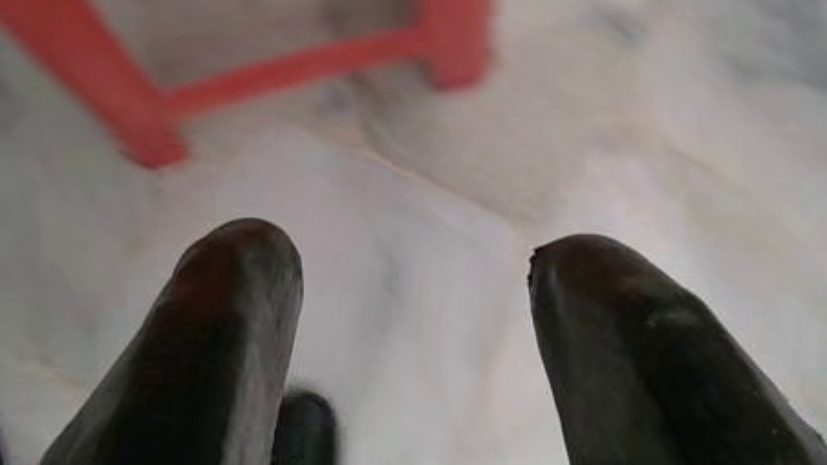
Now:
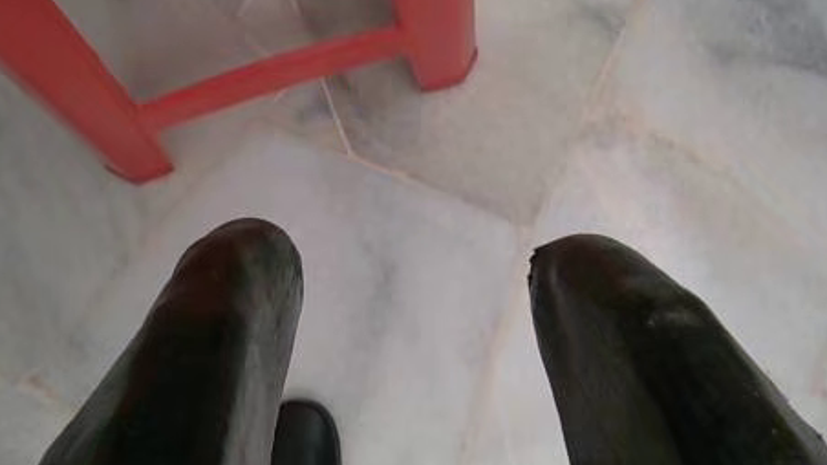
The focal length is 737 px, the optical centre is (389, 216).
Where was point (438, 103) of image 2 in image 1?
[454, 104]
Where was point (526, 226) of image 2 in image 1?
[533, 228]
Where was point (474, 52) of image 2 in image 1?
[493, 55]
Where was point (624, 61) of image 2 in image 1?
[642, 71]
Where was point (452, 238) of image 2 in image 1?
[462, 239]
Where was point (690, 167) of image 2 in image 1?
[702, 180]
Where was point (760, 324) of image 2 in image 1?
[762, 340]
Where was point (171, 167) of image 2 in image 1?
[187, 155]
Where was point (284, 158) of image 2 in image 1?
[299, 151]
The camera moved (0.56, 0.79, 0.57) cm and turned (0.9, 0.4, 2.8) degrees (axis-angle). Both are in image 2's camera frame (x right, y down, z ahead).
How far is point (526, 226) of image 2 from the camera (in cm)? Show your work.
Same point in image 1: (533, 228)
Lens distortion: small
Corrected for the turn = (533, 228) rotated by (-0.9, -0.4, -2.8) degrees = (528, 233)
Parallax in y = 233 − 226 = 7 px, too small to triangulate
Estimated depth ≈ 64.8 cm
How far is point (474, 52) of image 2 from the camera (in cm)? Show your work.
Same point in image 1: (493, 55)
Lens distortion: small
Corrected for the turn = (493, 55) rotated by (-0.9, -0.4, -2.8) degrees = (480, 62)
Parallax in y = 62 − 52 = 10 px
Pixels from centre = 62 − 216 = -154 px
Depth = (focal length × move down − pixels from centre × move ahead) / parallax = (737 × 0.79 − (-154) × 0.57) / 10 = (582.23 − (-87.78)) / 10 = 670.01 / 10 = 67.0 cm
